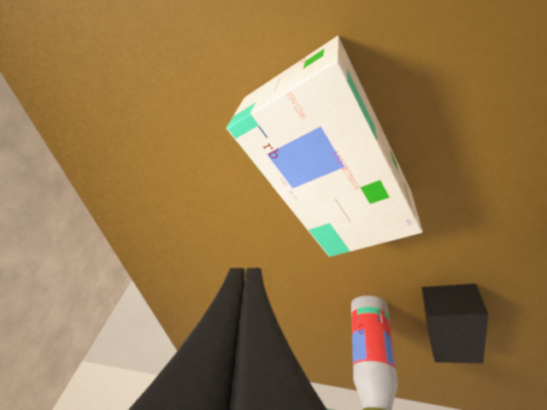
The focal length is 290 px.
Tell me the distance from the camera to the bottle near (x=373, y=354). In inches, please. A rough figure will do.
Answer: 12
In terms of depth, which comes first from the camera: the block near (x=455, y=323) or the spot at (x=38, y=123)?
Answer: spot at (x=38, y=123)
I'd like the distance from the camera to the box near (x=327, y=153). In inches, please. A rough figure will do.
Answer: 7
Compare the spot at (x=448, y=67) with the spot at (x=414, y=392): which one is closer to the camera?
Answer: spot at (x=448, y=67)
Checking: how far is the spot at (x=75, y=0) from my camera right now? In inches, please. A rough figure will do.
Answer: 7
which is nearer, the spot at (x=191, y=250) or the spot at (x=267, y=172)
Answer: spot at (x=267, y=172)
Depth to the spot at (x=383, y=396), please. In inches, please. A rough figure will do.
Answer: 11
